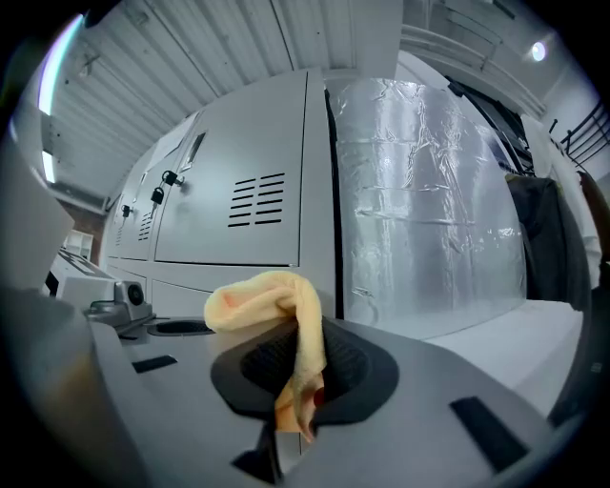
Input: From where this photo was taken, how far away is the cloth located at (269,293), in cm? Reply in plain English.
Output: The z-distance from the camera to the cloth located at (269,293) is 10.8 cm.
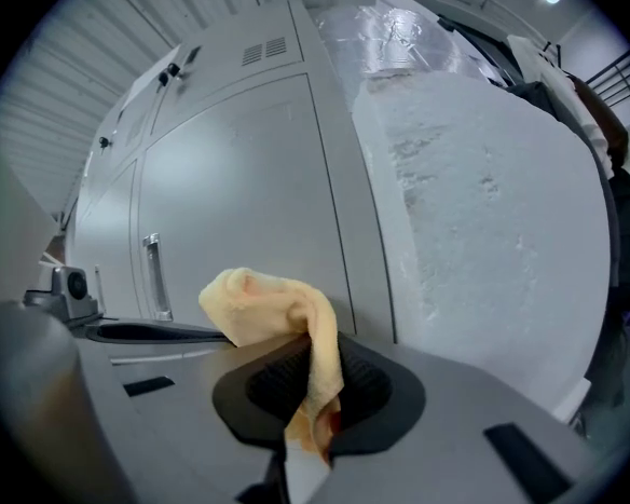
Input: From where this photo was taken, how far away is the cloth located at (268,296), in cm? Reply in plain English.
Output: The z-distance from the camera to the cloth located at (268,296) is 9.8 cm.
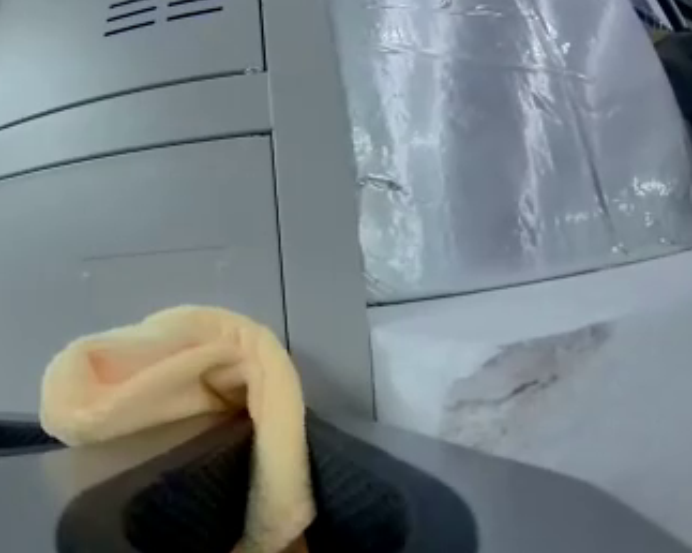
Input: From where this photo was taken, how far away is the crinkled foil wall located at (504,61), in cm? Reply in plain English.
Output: The z-distance from the camera to the crinkled foil wall located at (504,61) is 23.4 cm.
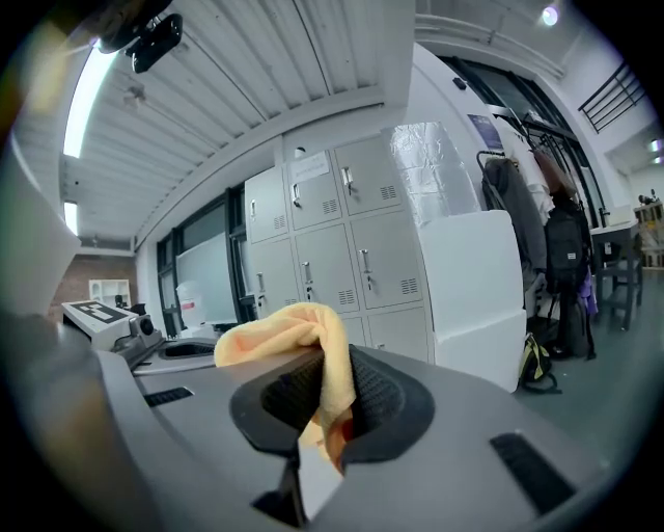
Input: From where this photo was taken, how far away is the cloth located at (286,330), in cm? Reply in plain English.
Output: The z-distance from the camera to the cloth located at (286,330) is 10.5 cm.
